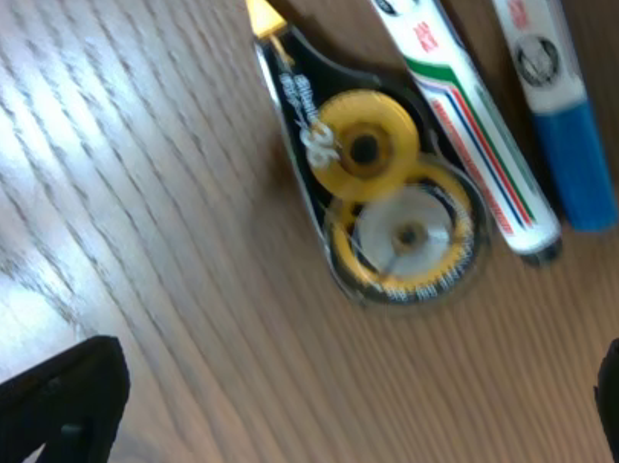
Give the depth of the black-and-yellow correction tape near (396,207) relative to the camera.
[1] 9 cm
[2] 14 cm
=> 2
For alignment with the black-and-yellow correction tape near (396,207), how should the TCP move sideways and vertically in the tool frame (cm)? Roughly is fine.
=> 1 cm right, then 1 cm up
